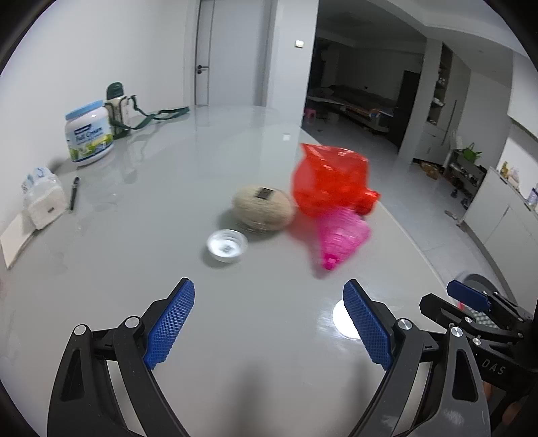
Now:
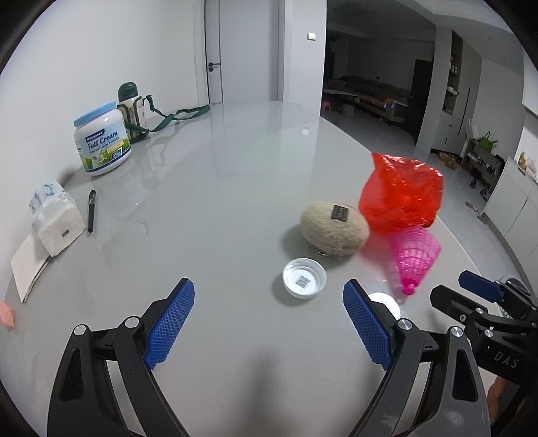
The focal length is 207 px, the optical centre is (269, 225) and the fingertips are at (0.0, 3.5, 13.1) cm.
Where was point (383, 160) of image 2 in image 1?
[309, 149]
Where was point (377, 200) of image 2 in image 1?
[306, 184]
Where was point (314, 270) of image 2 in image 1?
[237, 240]
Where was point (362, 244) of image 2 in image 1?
[286, 221]
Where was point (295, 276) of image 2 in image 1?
[220, 244]
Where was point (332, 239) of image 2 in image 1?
[253, 214]
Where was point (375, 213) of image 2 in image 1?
[304, 196]
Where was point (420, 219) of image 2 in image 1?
[347, 202]
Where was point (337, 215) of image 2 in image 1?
[261, 195]
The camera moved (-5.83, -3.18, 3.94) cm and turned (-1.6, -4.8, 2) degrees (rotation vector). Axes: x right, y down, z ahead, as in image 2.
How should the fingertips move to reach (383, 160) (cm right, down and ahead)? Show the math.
Match in image 1: (309, 149)
Lens distortion: too large to triangulate
Depth by eye ≈ 19.3 cm
Right of the camera ≈ 12.5 cm
Down from the camera ≈ -7.1 cm
From the fingertips = (right, down, depth) - fingertips = (12.5, -7.1, 19.3) - (0.0, 3.5, 13.1) = (12.5, -10.6, 6.2) cm
Between the fingers? no
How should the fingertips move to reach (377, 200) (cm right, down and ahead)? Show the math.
Match in image 1: (306, 184)
Lens distortion: too large to triangulate
Depth by eye ≈ 20.6 cm
Right of the camera ≈ 12.1 cm
Down from the camera ≈ -2.8 cm
From the fingertips = (right, down, depth) - fingertips = (12.1, -2.8, 20.6) - (0.0, 3.5, 13.1) = (12.1, -6.3, 7.5) cm
Between the fingers? no
